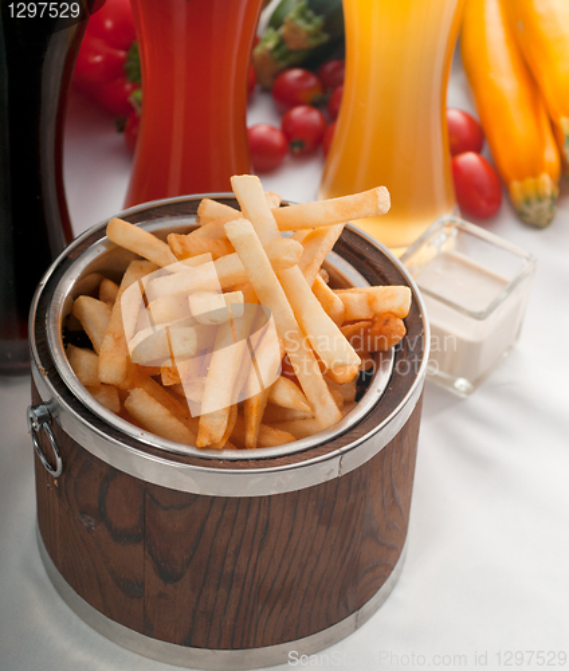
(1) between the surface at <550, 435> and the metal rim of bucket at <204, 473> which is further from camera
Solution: The surface at <550, 435>
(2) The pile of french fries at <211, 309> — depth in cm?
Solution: About 41 cm
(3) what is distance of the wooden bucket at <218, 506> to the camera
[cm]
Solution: About 42 cm
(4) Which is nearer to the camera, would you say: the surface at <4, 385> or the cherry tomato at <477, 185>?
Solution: The surface at <4, 385>
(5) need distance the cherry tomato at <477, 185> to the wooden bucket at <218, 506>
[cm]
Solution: About 29 cm
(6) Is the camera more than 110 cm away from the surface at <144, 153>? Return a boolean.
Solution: False
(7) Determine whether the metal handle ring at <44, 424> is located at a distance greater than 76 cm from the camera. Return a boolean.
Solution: False
